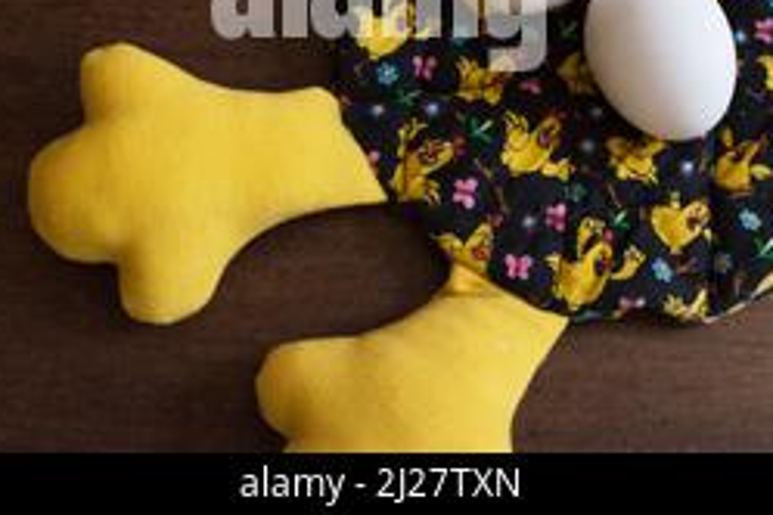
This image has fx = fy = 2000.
How far apart are the yellow fabric foot at pixel (187, 178) and the white egg at pixel (662, 51) in real space, point to point in centimeters? Format: JSON
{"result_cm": 15.0}

What's the camera's distance to the yellow fabric foot at pixel (187, 178) in centimeters? Format: JSON
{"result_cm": 61.0}

Give the depth of the white egg at pixel (662, 51) relative to the camera. [centimeters] Format: JSON
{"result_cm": 60.7}

Range to the spot at pixel (554, 352) in centimeters? Format: JSON
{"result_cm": 62.9}

Report the depth value at the spot at pixel (473, 165). [centimeters] Format: JSON
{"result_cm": 62.6}

Tell me how far into the scene the spot at pixel (333, 29) sits, measured from the camera. [centimeters] Format: JSON
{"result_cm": 64.3}

In this picture, how far from the camera is the spot at pixel (495, 125) in centimeters? Format: JSON
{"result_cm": 63.3}

